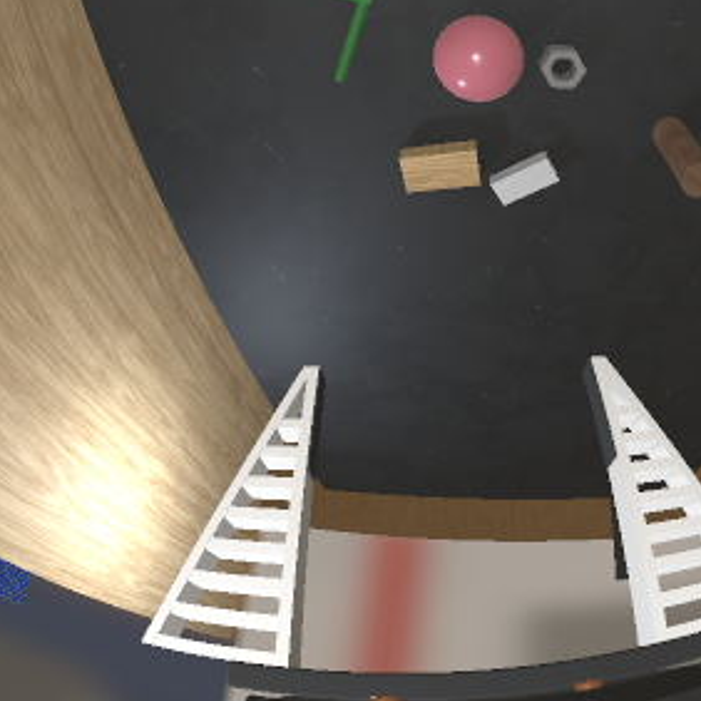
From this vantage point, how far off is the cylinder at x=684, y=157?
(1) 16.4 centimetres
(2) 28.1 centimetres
2
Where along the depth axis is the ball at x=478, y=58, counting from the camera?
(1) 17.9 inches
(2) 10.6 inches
2
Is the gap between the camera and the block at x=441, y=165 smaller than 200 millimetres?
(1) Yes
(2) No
2
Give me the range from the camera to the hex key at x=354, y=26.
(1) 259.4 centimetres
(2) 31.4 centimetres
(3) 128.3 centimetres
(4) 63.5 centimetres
2
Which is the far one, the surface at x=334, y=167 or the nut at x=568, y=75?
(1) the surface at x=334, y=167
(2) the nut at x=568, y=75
1
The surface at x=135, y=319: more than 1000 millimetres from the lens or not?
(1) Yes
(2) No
2
